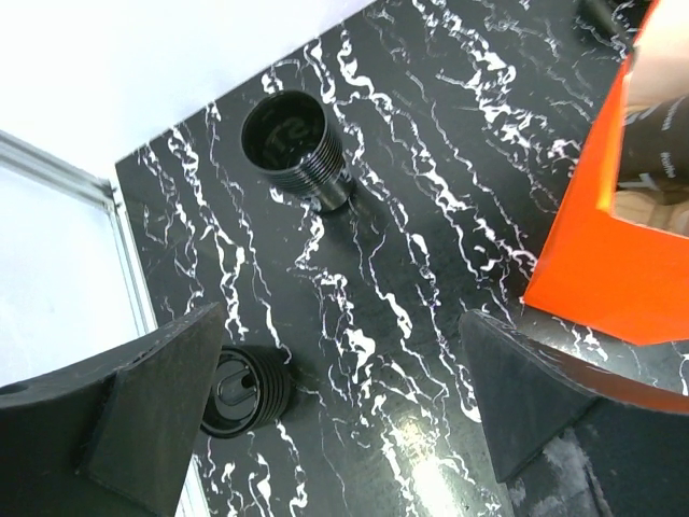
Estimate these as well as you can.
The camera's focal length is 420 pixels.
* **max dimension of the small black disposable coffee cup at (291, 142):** 14.3 cm
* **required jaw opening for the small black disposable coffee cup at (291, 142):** 7.8 cm
